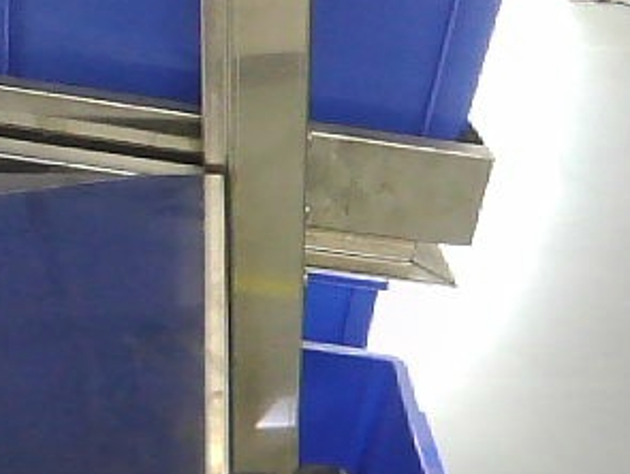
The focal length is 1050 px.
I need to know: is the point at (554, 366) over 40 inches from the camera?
Yep.
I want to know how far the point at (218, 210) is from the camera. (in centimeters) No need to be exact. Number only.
60
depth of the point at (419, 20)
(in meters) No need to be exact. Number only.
0.73
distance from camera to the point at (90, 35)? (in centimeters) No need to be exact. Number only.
71
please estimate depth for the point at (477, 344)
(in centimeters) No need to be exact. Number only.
208
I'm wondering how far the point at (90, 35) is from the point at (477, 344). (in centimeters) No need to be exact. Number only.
149
